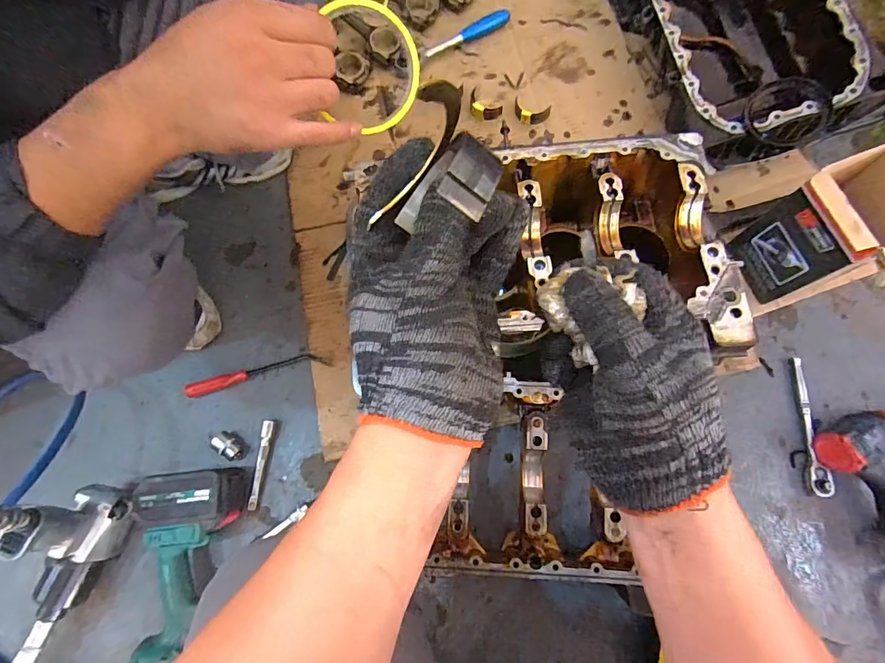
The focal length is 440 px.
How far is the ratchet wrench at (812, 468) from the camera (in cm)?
63.7
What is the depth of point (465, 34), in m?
0.83
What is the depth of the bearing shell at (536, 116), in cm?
78.5
